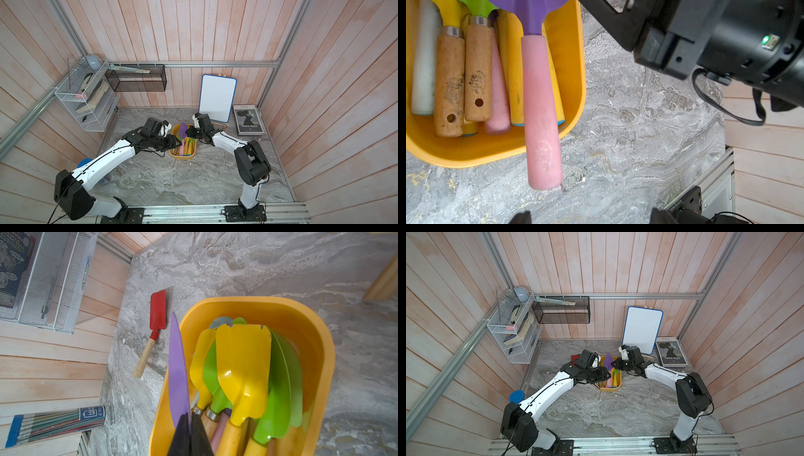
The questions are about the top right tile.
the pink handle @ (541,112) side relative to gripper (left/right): Left.
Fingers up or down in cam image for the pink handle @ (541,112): Up.
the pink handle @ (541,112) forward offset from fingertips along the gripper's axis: 0.065 m.
